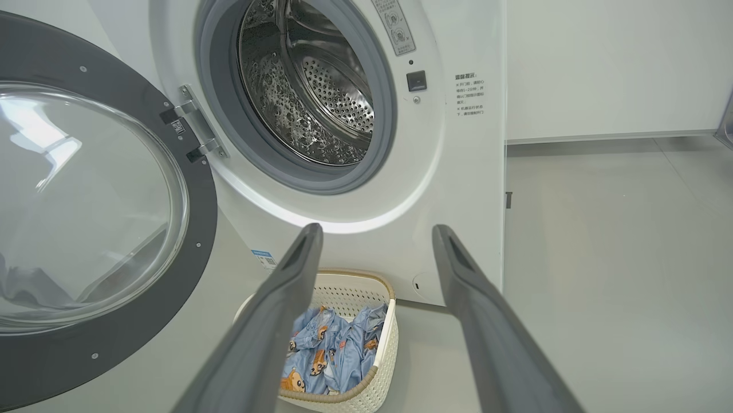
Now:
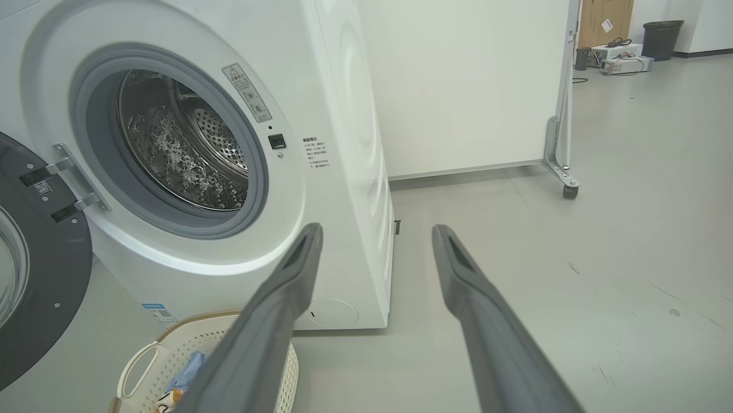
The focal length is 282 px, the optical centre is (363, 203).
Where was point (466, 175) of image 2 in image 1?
[597, 145]
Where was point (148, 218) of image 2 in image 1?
[263, 168]
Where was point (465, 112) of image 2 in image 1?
[616, 62]
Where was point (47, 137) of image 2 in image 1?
[174, 78]
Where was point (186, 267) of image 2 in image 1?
[295, 220]
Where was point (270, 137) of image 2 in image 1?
[409, 76]
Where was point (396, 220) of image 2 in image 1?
[507, 192]
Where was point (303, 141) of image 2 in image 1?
[455, 79]
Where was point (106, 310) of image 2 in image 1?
[217, 250]
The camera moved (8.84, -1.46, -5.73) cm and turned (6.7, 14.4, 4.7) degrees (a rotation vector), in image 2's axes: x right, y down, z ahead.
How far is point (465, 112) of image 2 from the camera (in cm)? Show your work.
In image 1: (616, 62)
Lens distortion: too large to triangulate
Estimated depth ≈ 92.2 cm
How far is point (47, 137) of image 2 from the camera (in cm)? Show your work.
In image 1: (174, 78)
Lens distortion: too large to triangulate
Estimated depth ≈ 42.0 cm
